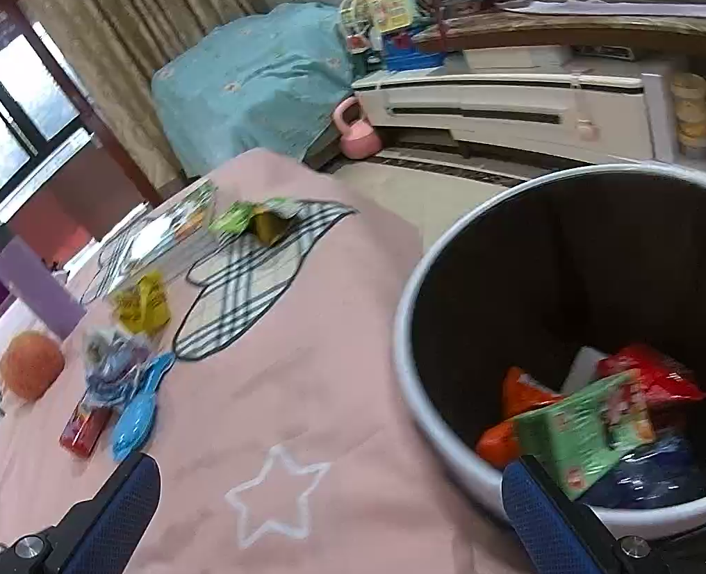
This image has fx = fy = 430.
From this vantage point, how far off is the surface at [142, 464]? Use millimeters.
95

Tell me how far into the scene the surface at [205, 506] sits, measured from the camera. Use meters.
0.200

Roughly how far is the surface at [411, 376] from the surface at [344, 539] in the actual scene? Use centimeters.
7.5

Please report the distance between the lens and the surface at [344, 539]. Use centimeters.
15.5

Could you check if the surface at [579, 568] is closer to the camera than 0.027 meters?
No.

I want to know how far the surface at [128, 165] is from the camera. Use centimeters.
230.3

